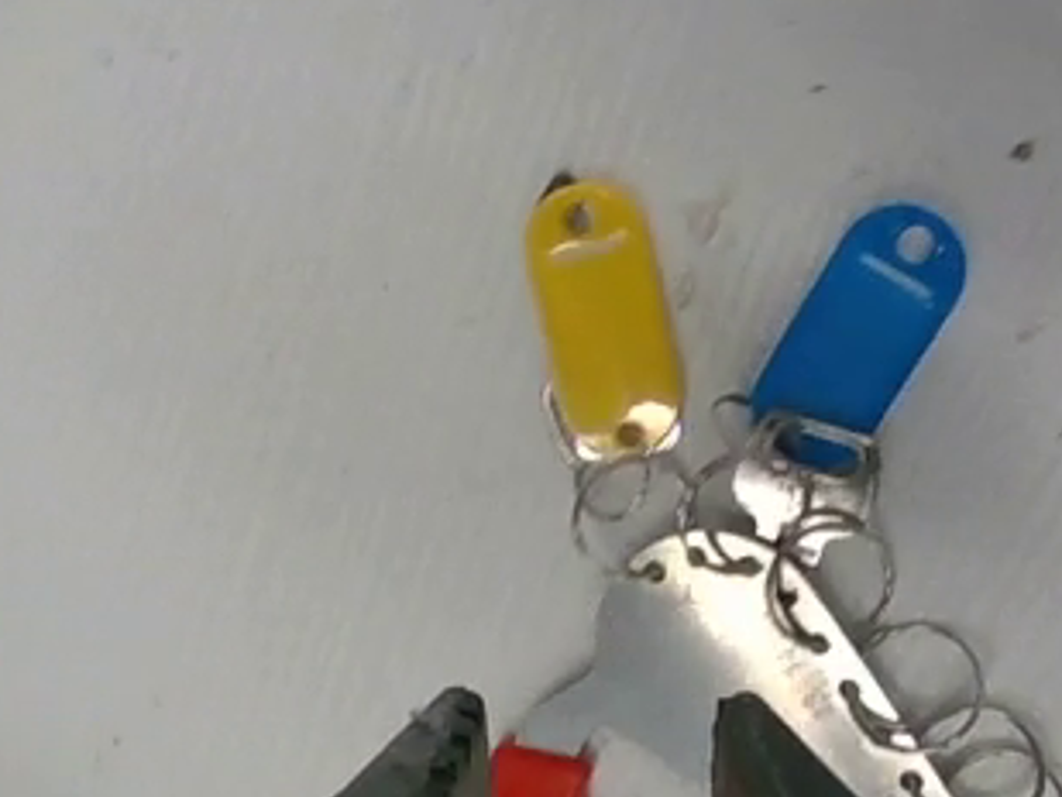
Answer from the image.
The length of the yellow-capped key at (589, 245) is what? Give it in inches.

About 1.9 inches

Estimate the yellow-capped key at (589, 245)'s real width, not how big it looks in the image. Give it in inches.

About 0.9 inches

I need the width of the blue-capped key at (878, 300). Give it in inches.

About 0.9 inches

So how far away from us is the blue-capped key at (878, 300) in this picture? Give it in inches.

About 8.9 inches

